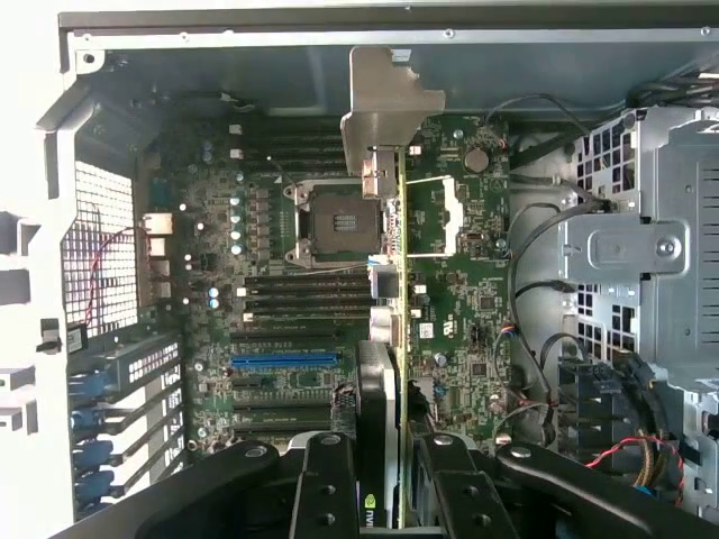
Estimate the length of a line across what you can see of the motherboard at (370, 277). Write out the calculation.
True size ≈ 29.3 cm
Edge pixels: (160, 290), (505, 269)
Apparent size = √((505 - 160)² + (290 - 269)²) = 346 px
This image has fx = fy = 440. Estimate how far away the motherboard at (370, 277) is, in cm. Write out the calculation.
Distance = focal length · true size / apparent size = 440 · 29.3 / 346 = 37.3 cm
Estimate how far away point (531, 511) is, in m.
0.09
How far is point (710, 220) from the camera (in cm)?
30.6
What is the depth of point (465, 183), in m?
0.38
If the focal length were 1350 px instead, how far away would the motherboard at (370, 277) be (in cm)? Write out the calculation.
Distance = focal length · true size / apparent size = 1350 · 29.3 / 346 = 114.3 cm
